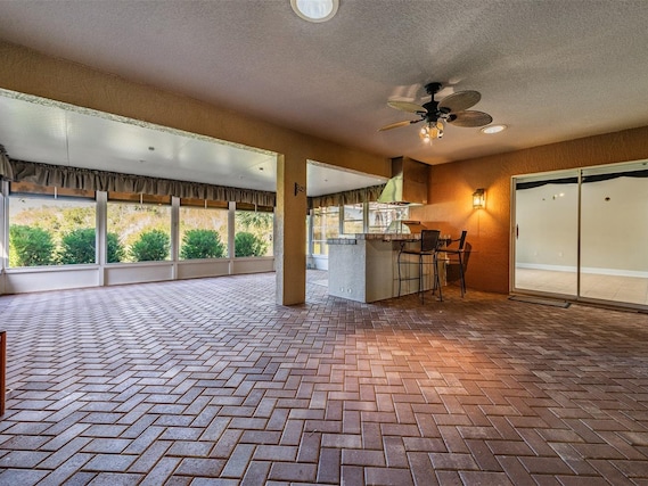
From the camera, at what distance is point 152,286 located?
6.38 m

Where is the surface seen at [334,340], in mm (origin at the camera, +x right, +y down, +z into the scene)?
(110, 972, 2871)

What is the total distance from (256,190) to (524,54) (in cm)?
711

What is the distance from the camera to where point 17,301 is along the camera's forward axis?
487 centimetres

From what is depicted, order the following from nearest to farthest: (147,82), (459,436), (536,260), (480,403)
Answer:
(459,436) → (480,403) → (147,82) → (536,260)

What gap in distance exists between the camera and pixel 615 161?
3948mm

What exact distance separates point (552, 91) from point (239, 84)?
3256 mm

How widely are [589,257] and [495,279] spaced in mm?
3351

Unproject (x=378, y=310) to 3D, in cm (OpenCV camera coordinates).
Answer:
(78, 95, 406)

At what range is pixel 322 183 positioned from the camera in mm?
7318

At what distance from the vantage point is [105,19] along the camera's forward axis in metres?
2.14

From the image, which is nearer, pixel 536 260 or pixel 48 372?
pixel 48 372

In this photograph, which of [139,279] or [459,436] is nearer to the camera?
[459,436]

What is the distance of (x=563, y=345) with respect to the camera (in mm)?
2648

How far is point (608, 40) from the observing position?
2130 mm

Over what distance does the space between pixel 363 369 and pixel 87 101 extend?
341 centimetres

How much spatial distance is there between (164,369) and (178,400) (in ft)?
1.77

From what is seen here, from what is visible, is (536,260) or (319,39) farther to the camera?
(536,260)

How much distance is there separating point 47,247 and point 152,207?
197 cm

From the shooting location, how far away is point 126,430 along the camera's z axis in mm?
1573

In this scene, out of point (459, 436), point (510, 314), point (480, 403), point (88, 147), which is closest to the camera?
point (459, 436)

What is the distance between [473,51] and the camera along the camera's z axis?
2319mm

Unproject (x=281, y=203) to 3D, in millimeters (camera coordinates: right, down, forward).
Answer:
(-599, -578, 4257)
